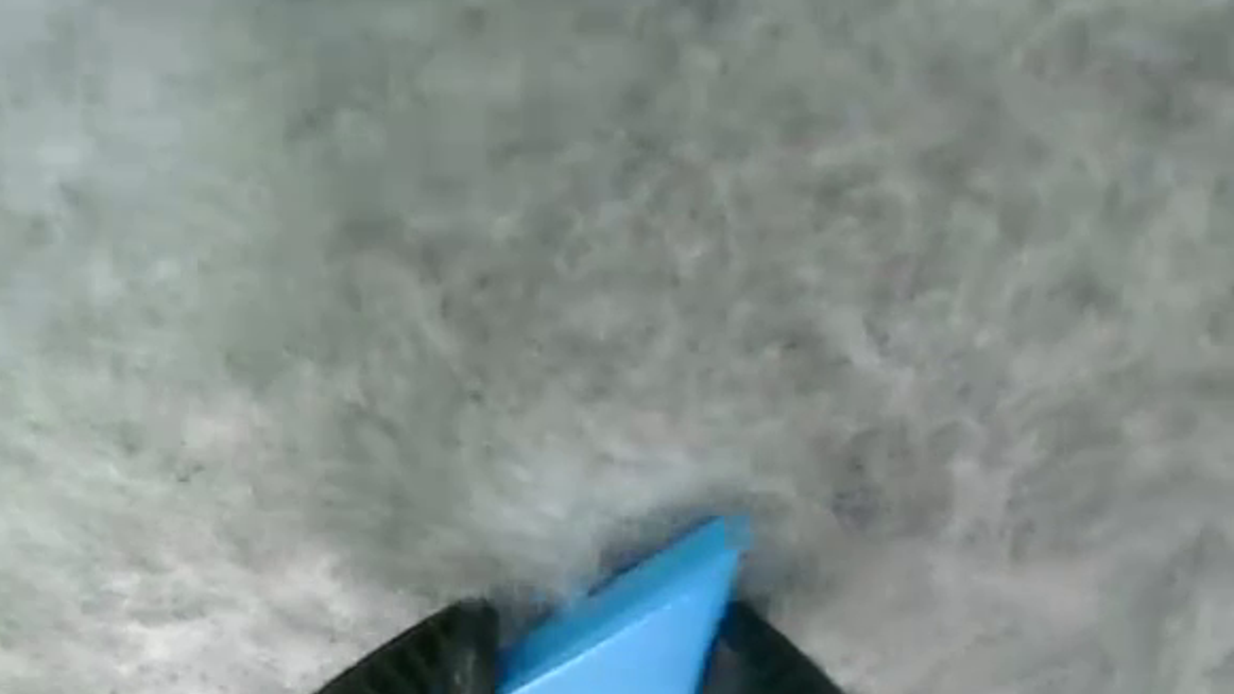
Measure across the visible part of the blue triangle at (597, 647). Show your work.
Physical size: about 2.0 cm
Opposite edges: (535, 629), (702, 680)
Apparent size = sqrt((702 - 535)^2 + (680 - 629)^2) = 175 px
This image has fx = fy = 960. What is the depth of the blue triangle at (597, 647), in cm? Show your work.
Depth = focal length * physical size / apparent size = 960 * 2.0 / 175 = 11.0 cm
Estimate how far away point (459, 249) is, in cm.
9.4
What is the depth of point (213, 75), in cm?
8.6
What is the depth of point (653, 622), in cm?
10.6
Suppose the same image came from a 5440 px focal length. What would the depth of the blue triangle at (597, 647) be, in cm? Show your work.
Depth = focal length * physical size / apparent size = 5440 * 2.0 / 175 = 62.2 cm
